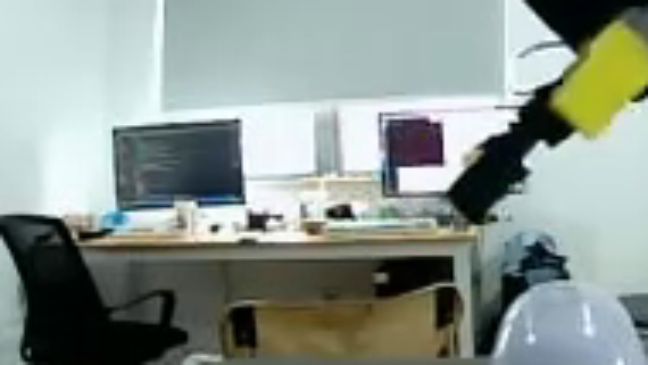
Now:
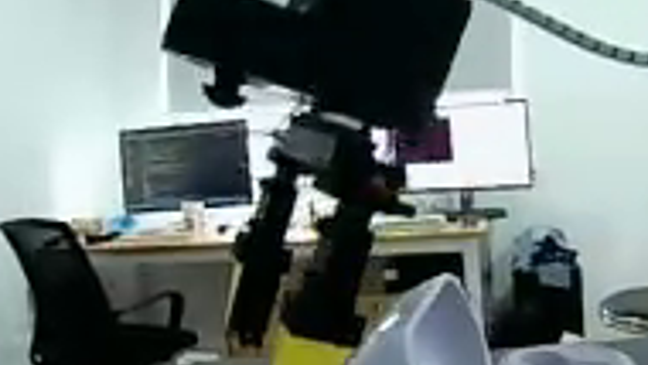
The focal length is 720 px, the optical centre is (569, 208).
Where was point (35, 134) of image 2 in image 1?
[30, 129]
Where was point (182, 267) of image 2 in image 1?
[174, 265]
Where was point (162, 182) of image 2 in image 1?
[154, 180]
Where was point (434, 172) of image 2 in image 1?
[426, 175]
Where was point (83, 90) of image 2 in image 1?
[79, 86]
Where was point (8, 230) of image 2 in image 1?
[2, 225]
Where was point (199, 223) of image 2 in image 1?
[191, 222]
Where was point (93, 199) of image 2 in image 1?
[86, 195]
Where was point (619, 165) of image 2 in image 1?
[609, 172]
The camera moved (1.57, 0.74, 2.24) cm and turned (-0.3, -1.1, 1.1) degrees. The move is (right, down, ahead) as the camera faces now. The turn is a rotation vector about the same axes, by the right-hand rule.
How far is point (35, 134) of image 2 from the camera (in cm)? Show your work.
Same point in image 1: (30, 129)
Lens distortion: too large to triangulate
Estimated depth ≈ 216.4 cm
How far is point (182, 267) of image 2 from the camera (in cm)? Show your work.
Same point in image 1: (174, 265)
Lens distortion: too large to triangulate
Estimated depth ≈ 255.4 cm
